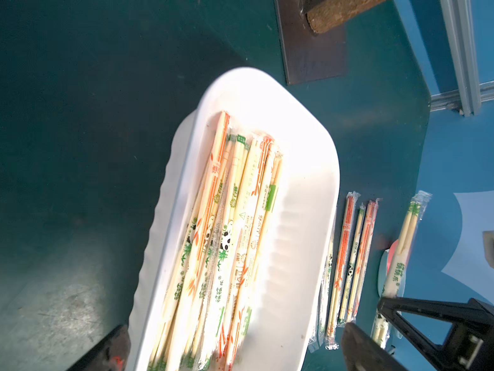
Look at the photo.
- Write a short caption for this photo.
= Gripper sorting wrapped chopsticks into a tray
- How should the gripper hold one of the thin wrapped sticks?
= Gently around the middle, without tearing the wrapper.
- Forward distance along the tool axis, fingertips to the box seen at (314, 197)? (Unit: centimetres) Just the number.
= 12.8
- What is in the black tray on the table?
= The tray is white; it holds wrapped chopsticks.
